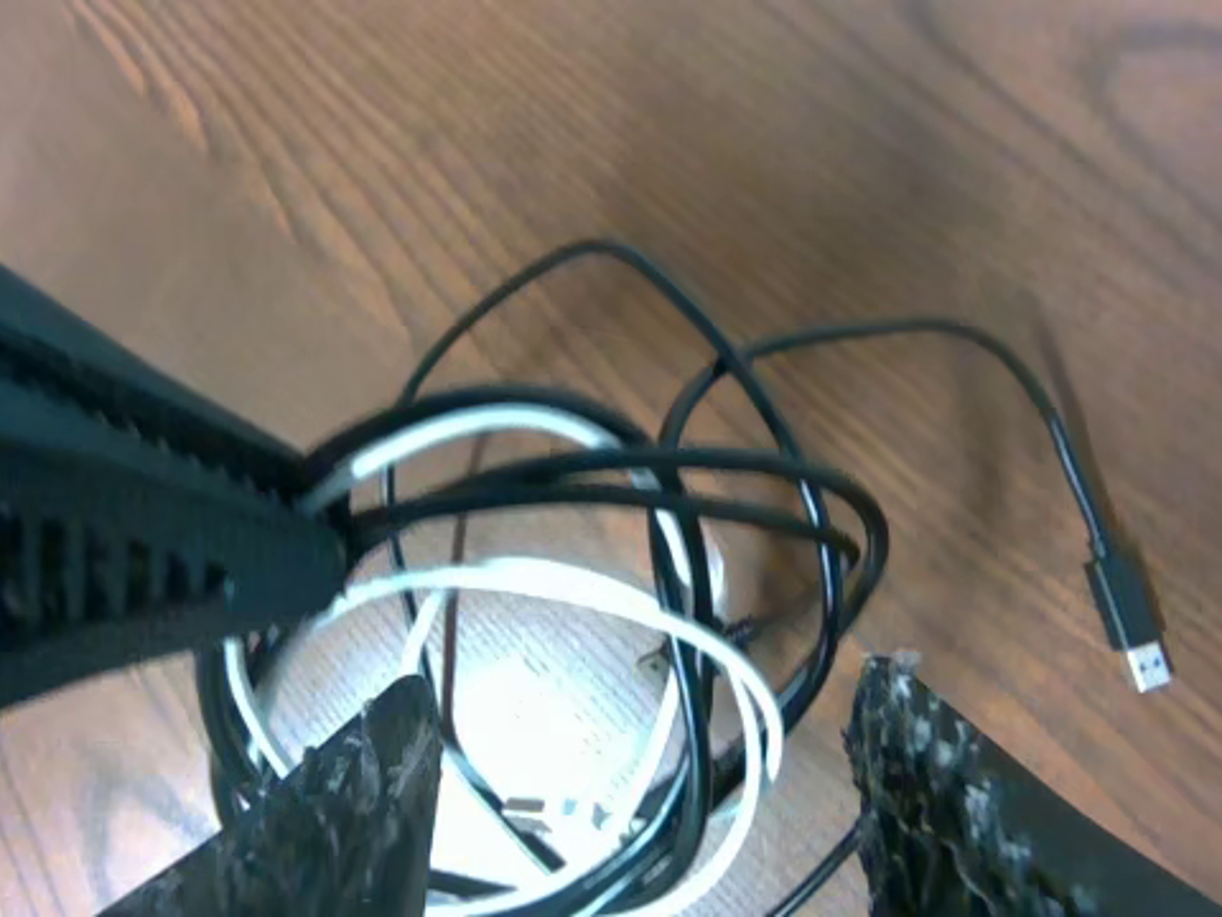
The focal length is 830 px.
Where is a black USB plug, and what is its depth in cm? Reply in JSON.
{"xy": [1121, 587], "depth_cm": 25.2}
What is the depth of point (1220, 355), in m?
0.261
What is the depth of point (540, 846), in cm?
28.5
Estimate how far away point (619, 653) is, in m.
0.292
